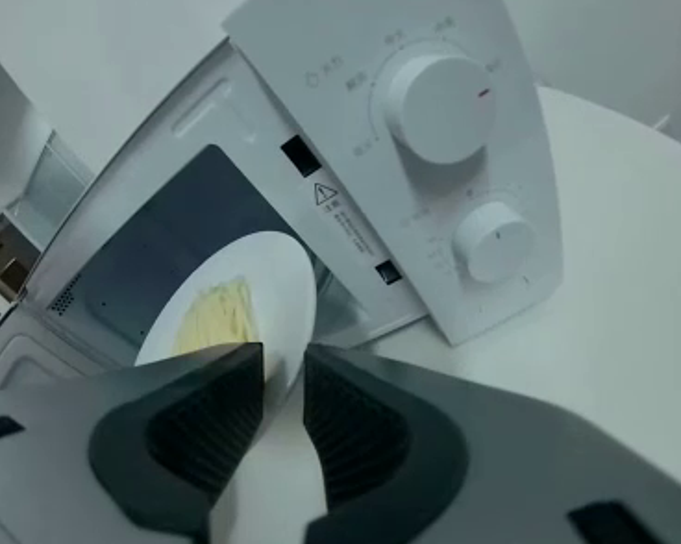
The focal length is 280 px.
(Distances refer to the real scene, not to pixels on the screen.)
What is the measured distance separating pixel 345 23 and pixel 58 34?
0.72 m

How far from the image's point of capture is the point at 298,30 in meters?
0.07

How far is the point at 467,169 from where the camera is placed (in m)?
0.12

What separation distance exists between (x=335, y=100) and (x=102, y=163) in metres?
0.72

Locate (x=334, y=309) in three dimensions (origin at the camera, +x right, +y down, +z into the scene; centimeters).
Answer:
(-0.6, 3.6, 27.2)

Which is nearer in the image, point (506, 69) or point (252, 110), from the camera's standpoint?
point (506, 69)

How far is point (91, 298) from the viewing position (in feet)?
0.87

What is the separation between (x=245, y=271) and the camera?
0.15 m

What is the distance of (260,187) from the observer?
0.15 meters

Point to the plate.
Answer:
(282, 278)

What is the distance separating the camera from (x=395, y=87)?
88 mm

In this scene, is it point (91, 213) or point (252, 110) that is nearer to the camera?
point (252, 110)

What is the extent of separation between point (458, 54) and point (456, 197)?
0.206 feet

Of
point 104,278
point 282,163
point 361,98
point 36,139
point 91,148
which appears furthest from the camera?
point 36,139

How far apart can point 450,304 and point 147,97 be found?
618 millimetres

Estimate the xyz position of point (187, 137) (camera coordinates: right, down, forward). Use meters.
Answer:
(-0.079, -0.069, 0.121)

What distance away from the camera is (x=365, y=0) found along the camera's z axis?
0.07 metres

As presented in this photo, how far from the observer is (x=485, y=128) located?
3.65 inches
